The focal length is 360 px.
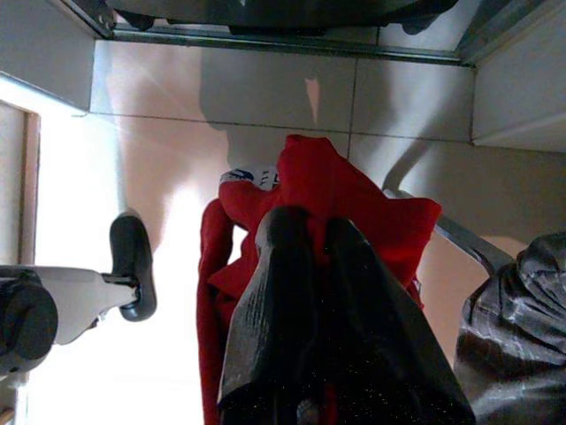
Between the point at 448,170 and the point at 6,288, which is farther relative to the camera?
the point at 448,170

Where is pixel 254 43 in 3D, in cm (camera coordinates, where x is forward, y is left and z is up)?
(62.8, 5.1, 28.8)

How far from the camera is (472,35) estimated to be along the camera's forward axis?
22.59 inches

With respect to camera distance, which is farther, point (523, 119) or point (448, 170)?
point (448, 170)

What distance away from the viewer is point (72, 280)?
0.42m

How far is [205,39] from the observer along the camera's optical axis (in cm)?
63.3

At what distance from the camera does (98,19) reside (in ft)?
2.00

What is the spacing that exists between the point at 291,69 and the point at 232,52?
108 mm

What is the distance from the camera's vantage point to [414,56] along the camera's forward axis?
627mm

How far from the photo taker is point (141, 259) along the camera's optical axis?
2.075 feet

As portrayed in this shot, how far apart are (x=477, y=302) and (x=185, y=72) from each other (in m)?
0.57

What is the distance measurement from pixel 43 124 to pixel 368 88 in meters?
0.59

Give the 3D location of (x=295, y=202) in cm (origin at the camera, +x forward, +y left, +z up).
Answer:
(9.5, -0.3, 0.1)

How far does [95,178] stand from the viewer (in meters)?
0.65

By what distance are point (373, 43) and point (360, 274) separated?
2.181ft

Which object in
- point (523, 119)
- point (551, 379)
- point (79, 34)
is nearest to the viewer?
point (551, 379)

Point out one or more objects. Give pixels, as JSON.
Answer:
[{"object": "red garment", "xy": [353, 199]}]

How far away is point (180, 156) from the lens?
0.64 m
